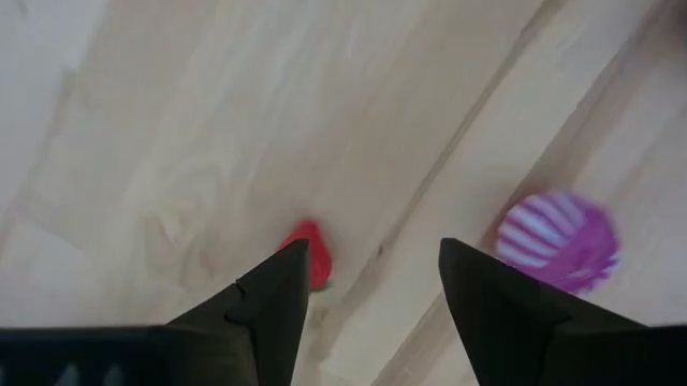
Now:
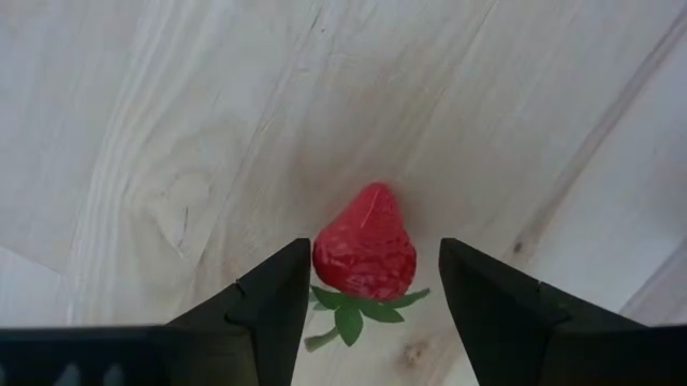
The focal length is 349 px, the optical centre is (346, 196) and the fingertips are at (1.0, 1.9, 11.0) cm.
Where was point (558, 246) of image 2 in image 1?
[403, 251]
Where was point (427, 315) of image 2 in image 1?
[328, 293]
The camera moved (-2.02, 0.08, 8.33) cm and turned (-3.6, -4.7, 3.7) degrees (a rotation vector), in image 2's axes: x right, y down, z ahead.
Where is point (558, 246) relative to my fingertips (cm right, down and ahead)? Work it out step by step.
Match in image 1: (403, 251)
Lens distortion: small
Corrected for the turn = (403, 251) rotated by (3.6, 4.7, -3.7) degrees = (435, 225)
Shift in x = 435 - 558 = -123 px
Pixels from centre = 435 - 346 = 89 px
Depth = (focal length × move right - pixels from centre × move ahead) / shift = (349 × (-2.02) - 89 × 8.33) / (-123) = (-704.98 - 741.37) / (-123) = -1446.35 / (-123) = 11.8 cm
Right of the camera = (x - centre x) × depth / focal length = (558 - 346) × 11.8 / 349 = 7.2 cm
Down from the camera = (y - centre y) × depth / focal length = (246 - 196) × 11.8 / 349 = 1.7 cm
From the fingertips = (right, down, depth) - fingertips = (7.2, 1.7, 11.8) - (1.0, 1.9, 11.0) = (6.2, -0.2, 0.8) cm
Would closing now pinch that exact spot? no
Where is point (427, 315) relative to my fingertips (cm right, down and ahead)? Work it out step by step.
Match in image 1: (328, 293)
Lens distortion: small
Corrected for the turn = (328, 293) rotated by (3.6, 4.7, -3.7) degrees = (362, 270)
Shift in x = 362 - 427 = -65 px
Pixels from centre = 362 - 346 = 16 px
Depth = (focal length × move right - pixels from centre × move ahead) / shift = (349 × (-2.02) - 16 × 8.33) / (-65) = (-704.98 - 133.28) / (-65) = -838.26 / (-65) = 12.9 cm
Right of the camera = (x - centre x) × depth / focal length = (427 - 346) × 12.9 / 349 = 3.0 cm
Down from the camera = (y - centre y) × depth / focal length = (315 - 196) × 12.9 / 349 = 4.4 cm
From the fingertips = (right, down, depth) - fingertips = (3.0, 4.4, 12.9) - (1.0, 1.9, 11.0) = (2.0, 2.5, 1.9) cm
Would closing now pinch that exact spot? no
